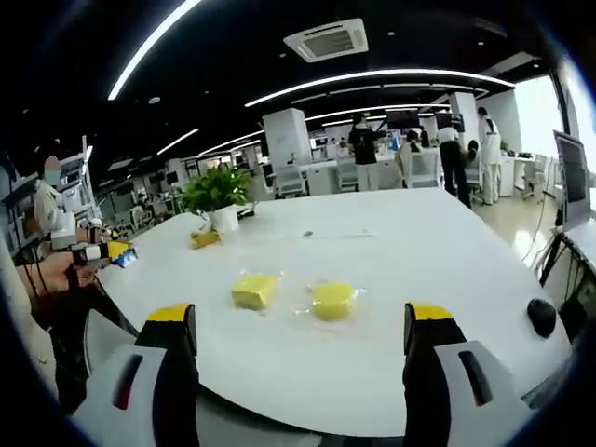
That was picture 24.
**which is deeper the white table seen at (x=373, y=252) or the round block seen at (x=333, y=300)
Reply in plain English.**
My answer is the white table.

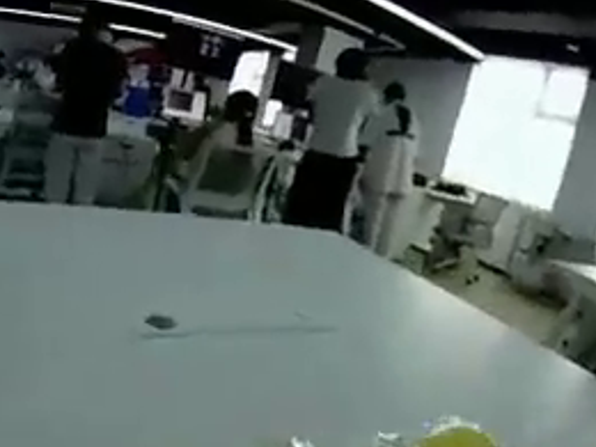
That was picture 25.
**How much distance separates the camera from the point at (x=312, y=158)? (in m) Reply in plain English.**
Estimated at 3.05m.

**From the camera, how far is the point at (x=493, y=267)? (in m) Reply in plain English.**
Roughly 4.97m.

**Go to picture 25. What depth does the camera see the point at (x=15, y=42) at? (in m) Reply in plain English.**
About 5.36m.

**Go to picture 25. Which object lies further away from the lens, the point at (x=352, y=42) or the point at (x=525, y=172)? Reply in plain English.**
The point at (x=352, y=42) is more distant.

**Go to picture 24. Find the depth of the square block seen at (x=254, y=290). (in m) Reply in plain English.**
It's roughly 0.41m from the lens.

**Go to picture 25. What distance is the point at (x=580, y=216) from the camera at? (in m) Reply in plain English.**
It's roughly 4.47m from the lens.

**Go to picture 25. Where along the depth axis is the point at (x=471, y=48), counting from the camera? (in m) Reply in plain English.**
That's 5.55m.

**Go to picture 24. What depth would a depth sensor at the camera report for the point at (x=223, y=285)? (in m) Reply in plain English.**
0.52m, roughly.

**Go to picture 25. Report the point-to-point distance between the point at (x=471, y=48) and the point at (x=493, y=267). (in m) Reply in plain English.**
Around 2.75m, point to point.

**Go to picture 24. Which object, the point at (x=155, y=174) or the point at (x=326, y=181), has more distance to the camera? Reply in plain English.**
The point at (x=155, y=174) is the farther one.

